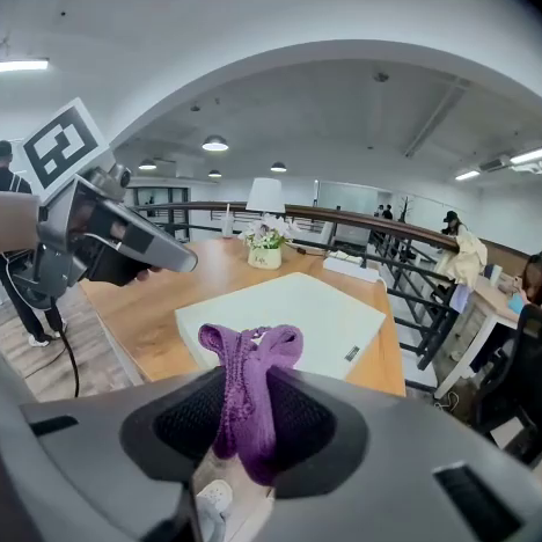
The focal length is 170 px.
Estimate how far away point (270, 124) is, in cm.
368.3
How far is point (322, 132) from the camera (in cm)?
368.4
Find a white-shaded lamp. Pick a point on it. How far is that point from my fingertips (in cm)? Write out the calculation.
Where the fingertips would meet: at (235, 366), depth ≈ 10.7 cm
White-shaded lamp: at (265, 197), depth ≈ 87.3 cm
Forward = object depth - fingertip depth = 87.3 - 10.7 = 76.6 cm
Right of the fingertips ≈ 10.9 cm
Down from the fingertips ≈ -50.9 cm
Straight-line distance = √(forward² + right² + down²) = √(76.6² + 10.9² + (-50.9)²) = 92.6 cm
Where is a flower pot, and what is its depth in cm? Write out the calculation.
Position in the image: (263, 258)
Edges: (248, 258), (280, 258)
Size in pixels = 280 - 248 = 32 px
Actual size ≈ 12.2 cm
Depth = focal length · actual size / size in pixels = 170 · 12.2 / 32 = 64.8 cm
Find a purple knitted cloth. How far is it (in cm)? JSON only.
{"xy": [246, 433], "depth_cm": 8.5}
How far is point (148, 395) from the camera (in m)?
0.064
